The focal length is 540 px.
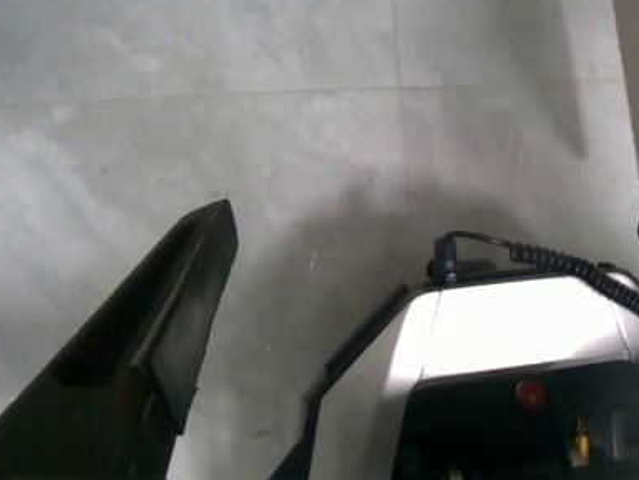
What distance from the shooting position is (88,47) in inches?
30.02

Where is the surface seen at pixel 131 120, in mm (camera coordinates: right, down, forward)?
(-248, -160, 769)

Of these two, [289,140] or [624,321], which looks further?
[289,140]

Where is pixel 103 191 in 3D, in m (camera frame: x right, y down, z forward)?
(-0.284, -0.064, 0.771)

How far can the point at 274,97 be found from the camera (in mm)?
774

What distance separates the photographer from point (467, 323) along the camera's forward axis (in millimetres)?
520

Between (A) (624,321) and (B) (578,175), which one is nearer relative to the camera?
(A) (624,321)

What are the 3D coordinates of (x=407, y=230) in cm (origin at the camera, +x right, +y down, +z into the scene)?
(12.9, -1.5, 78.2)

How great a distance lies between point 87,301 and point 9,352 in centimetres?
11.7

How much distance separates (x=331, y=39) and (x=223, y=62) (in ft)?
0.50

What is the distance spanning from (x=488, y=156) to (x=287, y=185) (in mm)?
297

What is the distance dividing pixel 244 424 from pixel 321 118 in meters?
0.45

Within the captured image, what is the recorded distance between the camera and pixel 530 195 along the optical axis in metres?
0.78

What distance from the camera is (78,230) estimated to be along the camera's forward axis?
771 mm

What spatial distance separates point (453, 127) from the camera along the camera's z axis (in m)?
0.78

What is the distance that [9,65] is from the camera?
2.483 feet

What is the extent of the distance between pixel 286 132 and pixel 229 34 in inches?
5.95

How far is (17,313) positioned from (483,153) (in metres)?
0.67

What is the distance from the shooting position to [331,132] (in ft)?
2.55

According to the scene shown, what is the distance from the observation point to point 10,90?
2.489 ft

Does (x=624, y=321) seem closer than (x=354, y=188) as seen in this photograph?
Yes
